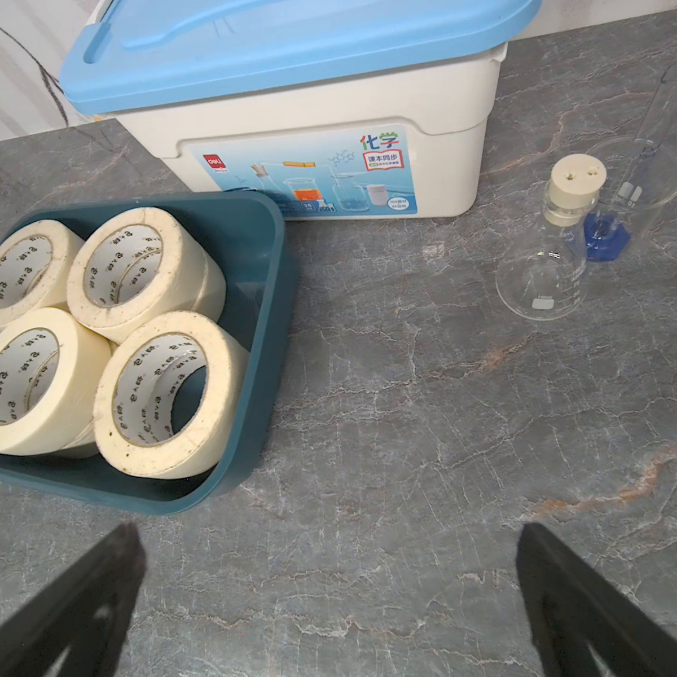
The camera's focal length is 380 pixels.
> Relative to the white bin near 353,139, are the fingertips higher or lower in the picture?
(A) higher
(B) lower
B
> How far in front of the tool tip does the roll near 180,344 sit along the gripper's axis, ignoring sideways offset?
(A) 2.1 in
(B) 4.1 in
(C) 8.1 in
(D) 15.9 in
C
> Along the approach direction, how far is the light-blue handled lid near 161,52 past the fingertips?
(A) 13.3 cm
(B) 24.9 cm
B
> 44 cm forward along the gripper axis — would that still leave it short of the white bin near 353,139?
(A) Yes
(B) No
B
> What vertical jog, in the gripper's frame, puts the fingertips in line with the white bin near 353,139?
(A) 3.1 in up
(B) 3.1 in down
A
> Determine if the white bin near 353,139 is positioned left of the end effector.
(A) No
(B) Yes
A
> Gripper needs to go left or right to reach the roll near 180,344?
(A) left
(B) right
A
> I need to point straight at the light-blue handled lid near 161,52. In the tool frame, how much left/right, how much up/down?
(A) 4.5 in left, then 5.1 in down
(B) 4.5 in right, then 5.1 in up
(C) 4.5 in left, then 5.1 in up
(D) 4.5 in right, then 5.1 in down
C
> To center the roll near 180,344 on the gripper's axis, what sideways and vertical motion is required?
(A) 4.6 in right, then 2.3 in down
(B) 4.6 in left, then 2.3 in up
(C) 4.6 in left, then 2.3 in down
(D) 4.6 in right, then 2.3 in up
C
